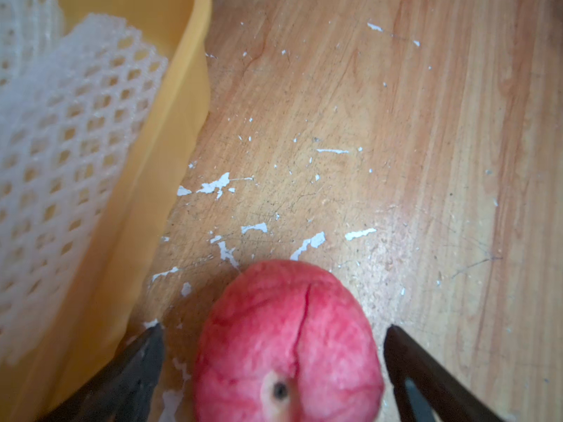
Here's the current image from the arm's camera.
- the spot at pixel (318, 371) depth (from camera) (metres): 0.065
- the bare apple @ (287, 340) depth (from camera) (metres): 0.067
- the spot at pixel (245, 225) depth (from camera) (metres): 0.134
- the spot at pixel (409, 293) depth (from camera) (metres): 0.137
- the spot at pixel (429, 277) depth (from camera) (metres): 0.140
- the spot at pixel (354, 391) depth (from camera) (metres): 0.066
